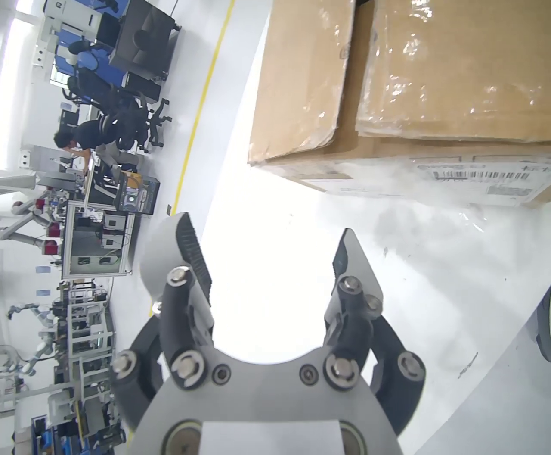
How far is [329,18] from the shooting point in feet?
0.512

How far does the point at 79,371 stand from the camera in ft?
11.836

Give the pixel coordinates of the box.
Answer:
[452, 64]

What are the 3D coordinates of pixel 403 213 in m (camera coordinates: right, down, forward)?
(0.173, -0.022, 0.259)

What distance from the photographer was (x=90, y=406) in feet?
11.710

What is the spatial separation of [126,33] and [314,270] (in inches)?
154.64

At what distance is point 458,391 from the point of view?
0.668 ft

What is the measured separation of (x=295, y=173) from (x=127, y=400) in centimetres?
21.5

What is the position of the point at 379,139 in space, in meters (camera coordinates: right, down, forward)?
(0.074, -0.060, 0.134)

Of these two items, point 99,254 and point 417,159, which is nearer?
point 417,159

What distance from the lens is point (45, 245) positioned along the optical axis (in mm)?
2761

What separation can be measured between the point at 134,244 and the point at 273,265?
3579mm

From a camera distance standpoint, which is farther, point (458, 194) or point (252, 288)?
point (252, 288)

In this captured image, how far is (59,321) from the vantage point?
381.1 cm

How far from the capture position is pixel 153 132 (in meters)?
2.726

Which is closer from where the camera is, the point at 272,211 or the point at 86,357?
the point at 272,211

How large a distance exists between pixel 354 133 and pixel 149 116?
356.4 centimetres

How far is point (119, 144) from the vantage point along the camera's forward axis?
283.7cm
